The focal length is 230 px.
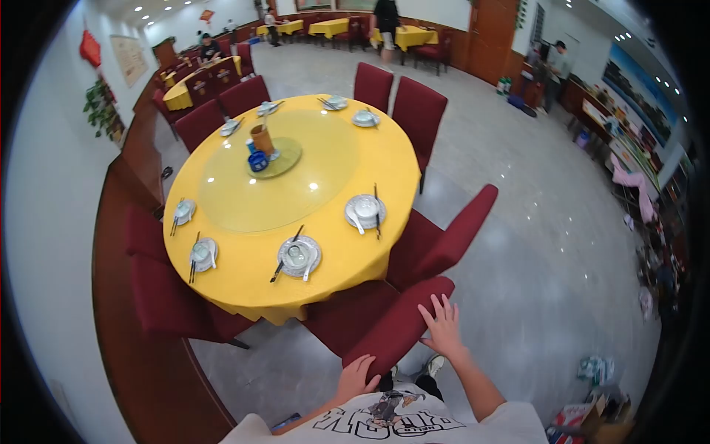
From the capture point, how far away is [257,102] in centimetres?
170.7

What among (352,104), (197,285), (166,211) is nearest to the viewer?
(197,285)

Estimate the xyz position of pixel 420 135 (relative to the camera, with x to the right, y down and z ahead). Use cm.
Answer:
(45.1, -58.0, 149.1)

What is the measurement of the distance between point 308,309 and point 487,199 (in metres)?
0.929

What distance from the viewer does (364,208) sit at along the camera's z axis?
95.0 centimetres

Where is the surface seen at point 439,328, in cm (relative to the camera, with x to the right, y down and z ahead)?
(21.4, 28.7, 51.4)

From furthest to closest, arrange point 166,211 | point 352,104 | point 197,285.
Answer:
point 352,104, point 166,211, point 197,285

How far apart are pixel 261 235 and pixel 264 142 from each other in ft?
1.843

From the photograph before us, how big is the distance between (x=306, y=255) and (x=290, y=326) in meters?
0.834

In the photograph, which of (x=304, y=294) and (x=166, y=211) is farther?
(x=166, y=211)

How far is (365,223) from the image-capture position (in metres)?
0.927

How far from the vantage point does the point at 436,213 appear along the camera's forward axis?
210.1 centimetres

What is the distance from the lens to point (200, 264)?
845 millimetres

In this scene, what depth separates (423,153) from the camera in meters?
1.550

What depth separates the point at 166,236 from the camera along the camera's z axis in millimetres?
949

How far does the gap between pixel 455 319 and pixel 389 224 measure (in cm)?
49.3

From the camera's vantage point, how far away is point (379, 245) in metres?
0.891

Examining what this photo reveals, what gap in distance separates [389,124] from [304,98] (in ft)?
2.513

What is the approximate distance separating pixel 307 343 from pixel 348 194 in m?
1.040

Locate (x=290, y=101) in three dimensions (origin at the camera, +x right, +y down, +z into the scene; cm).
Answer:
(-52.0, -92.0, 158.2)

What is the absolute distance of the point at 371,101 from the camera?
1.613 m
